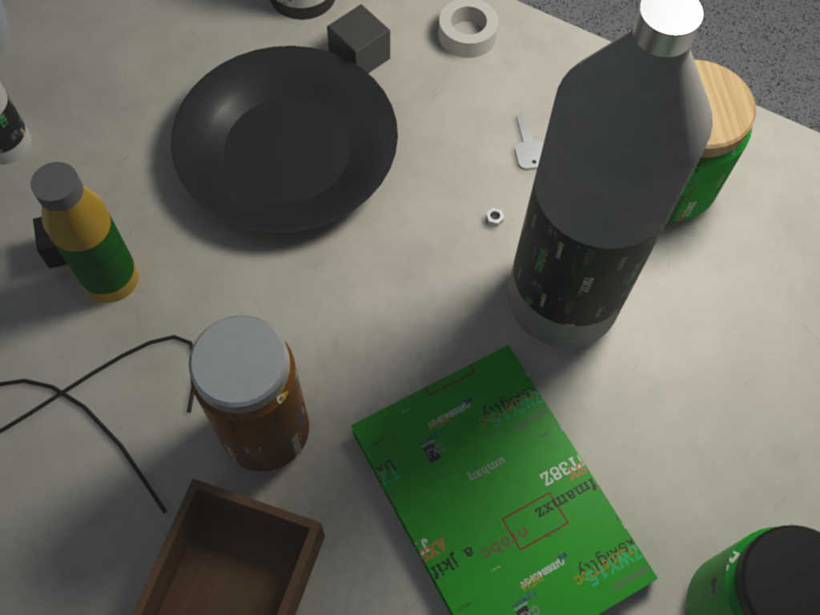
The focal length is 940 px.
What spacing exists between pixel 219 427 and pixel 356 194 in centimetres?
24.2

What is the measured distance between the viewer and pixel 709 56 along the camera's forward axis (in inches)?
66.88

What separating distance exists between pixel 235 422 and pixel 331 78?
0.357m

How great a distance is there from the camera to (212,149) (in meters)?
0.774

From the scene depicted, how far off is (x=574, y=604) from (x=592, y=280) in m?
0.213

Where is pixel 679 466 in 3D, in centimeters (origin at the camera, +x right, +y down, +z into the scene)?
(19.4, 11.4, 67.4)

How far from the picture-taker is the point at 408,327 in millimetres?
717

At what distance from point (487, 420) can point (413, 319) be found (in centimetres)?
10.2

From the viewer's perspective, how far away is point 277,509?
0.614m

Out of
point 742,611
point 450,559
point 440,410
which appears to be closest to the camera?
point 742,611

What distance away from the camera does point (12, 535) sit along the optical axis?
644 millimetres

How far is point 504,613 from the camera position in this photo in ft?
2.012

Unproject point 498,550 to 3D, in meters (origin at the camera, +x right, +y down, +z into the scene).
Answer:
(0.060, 0.163, 0.631)

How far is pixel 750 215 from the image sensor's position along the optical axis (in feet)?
2.512

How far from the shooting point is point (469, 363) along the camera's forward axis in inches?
27.76

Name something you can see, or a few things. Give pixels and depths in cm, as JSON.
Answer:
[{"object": "bottle", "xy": [609, 175], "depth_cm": 50.5}, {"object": "book", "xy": [500, 497], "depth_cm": 64.6}]

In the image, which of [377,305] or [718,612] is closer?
[718,612]

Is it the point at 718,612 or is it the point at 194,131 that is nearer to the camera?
the point at 718,612
